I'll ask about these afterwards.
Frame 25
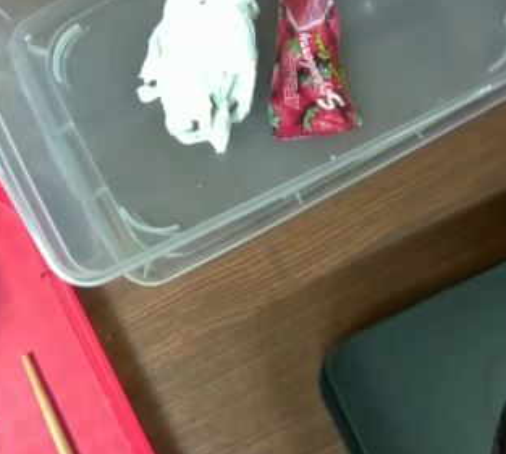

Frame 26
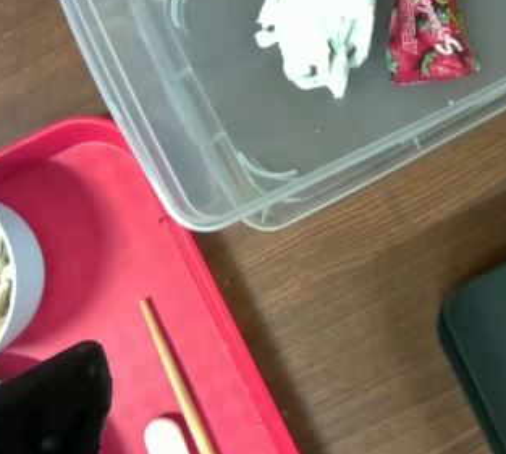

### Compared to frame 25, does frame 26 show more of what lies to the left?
yes

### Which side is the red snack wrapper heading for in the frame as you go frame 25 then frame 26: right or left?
right

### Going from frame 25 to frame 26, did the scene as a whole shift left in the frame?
no

